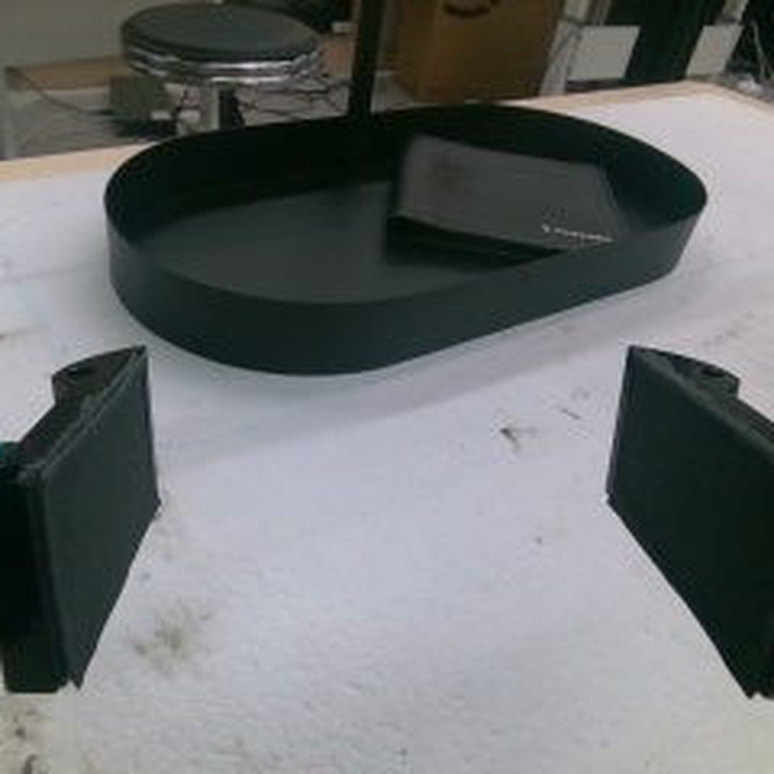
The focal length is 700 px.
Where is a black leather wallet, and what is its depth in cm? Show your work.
Pixel: (511, 204)
Edges: (396, 188), (620, 216)
Apparent size = √((620 − 396)² + (216 − 188)²) = 226 px
Actual size ≈ 11.3 cm
Depth = focal length × actual size / apparent size = 700 × 11.3 / 226 = 35.0 cm
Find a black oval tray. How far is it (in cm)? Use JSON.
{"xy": [259, 269], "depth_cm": 29.9}
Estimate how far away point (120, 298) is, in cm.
26.9
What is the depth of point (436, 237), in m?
0.318
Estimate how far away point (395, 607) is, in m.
0.178
